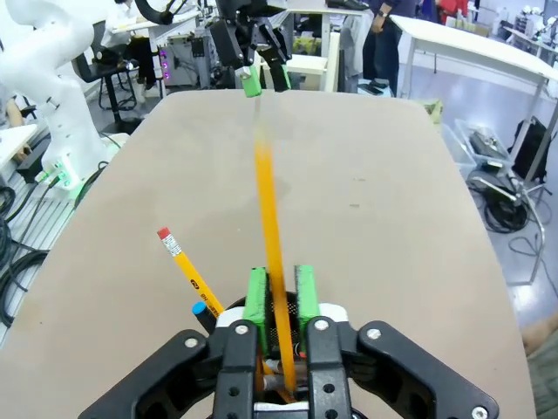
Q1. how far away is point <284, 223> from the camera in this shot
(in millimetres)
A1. Maybe 382 millimetres.

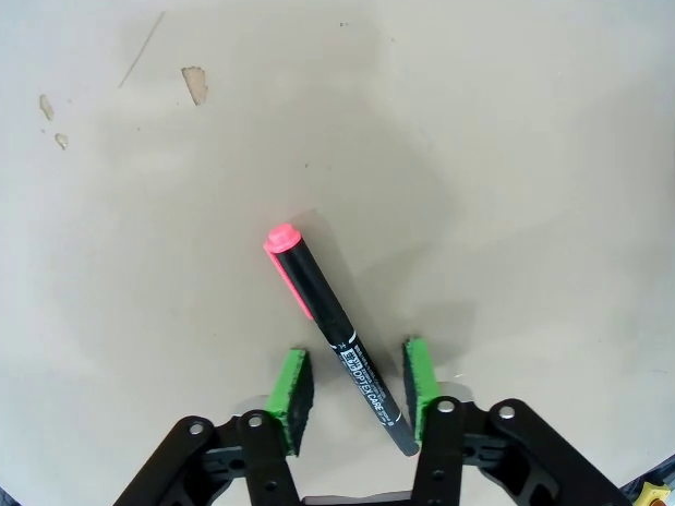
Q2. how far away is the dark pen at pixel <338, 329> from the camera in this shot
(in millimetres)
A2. Maybe 139 millimetres.

